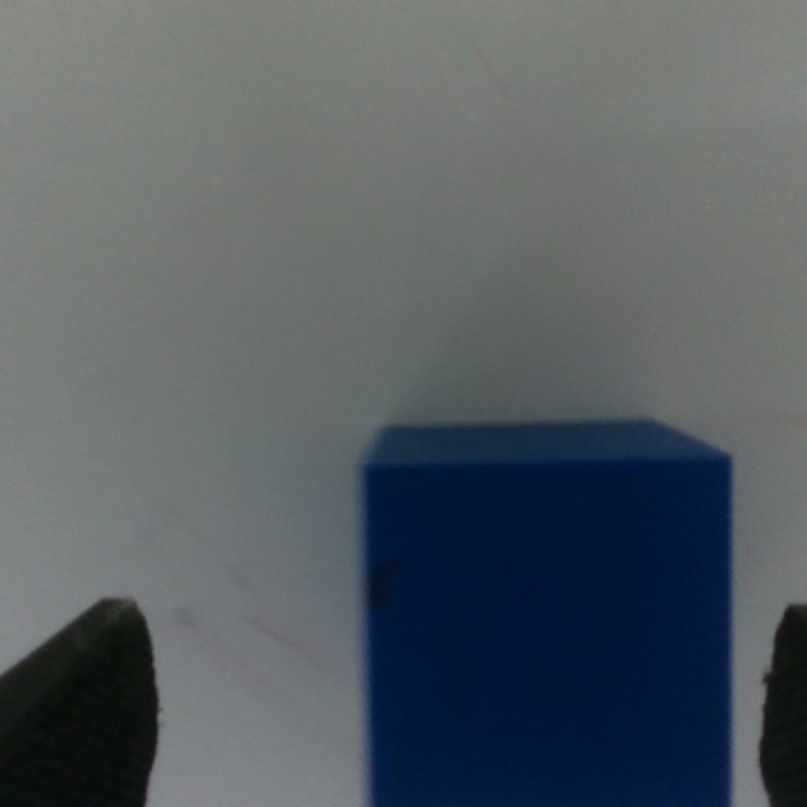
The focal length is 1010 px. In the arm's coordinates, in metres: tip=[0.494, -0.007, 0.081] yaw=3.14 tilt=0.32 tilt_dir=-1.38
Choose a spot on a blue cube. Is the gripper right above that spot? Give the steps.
Blue cube: pixel (545, 606)
Where the gripper would land: (466, 629)
Offset right in the picture ≈ 0.011 m
Offset up in the picture ≈ 0.003 m
Picture right, in the arm's axes = (cos(yaw), sin(yaw)) = (cos(3.14), sin(3.14)) = (-1.000, 0.002)
Picture up, in the arm's axes = (-sin(yaw), cos(yaw)) = (-0.002, -1.000)
Move = offset right × picture right + offset up × picture up = 0.011 × (-1.000, 0.002) + 0.003 × (-0.002, -1.000) = (-0.011, -0.003) m
Goal = tip + move = (0.494, -0.007) + (-0.011, -0.003) = (0.483, -0.010) m
Length of the move = √((-0.011)² + (-0.003)²) = 0.011 m
Lined up (within 0.02 m)? 0.011 < 0.02, so yes
